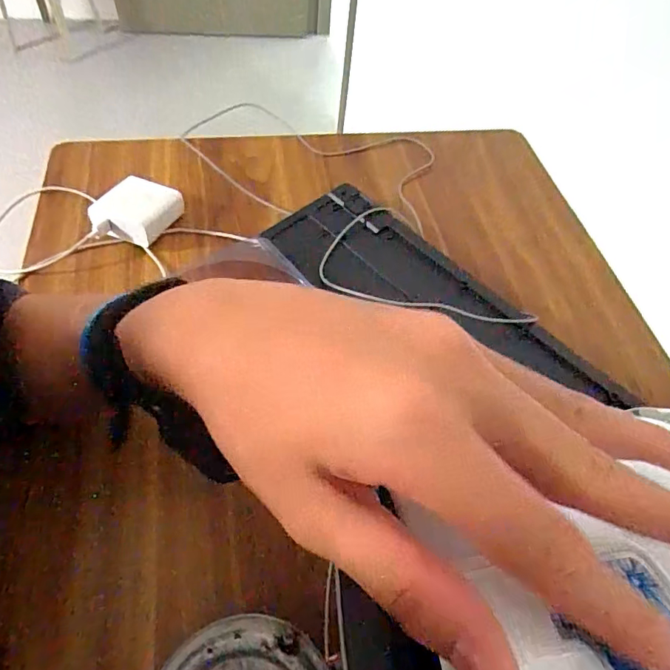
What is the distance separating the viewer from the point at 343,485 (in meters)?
0.13

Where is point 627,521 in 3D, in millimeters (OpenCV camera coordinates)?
(83, 53, 134)

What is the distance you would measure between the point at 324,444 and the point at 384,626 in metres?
0.23

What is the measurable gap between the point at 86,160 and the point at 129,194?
0.553ft

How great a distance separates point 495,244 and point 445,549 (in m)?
0.48

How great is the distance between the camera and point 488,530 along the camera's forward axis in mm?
117

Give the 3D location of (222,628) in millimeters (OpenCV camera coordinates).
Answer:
(-69, 180, 291)

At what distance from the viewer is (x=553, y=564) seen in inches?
4.49

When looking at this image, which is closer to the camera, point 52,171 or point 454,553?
point 454,553

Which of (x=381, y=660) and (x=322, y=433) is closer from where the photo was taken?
(x=322, y=433)

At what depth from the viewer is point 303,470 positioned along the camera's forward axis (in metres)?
0.13

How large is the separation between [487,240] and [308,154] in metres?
0.25

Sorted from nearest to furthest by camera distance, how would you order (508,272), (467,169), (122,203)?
(122,203), (508,272), (467,169)

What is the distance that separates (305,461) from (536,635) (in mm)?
75

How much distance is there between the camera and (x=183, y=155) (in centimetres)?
55.1

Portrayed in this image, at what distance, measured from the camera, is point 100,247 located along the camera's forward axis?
1.542ft

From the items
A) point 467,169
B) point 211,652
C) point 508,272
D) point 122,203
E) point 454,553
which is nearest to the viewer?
point 454,553

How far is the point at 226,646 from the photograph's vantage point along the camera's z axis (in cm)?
28.1

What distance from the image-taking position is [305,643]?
291 mm

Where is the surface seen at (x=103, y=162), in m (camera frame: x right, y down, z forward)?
(-0.286, -0.213, 0.585)

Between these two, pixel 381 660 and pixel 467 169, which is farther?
pixel 467 169

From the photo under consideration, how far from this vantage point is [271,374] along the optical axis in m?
0.15
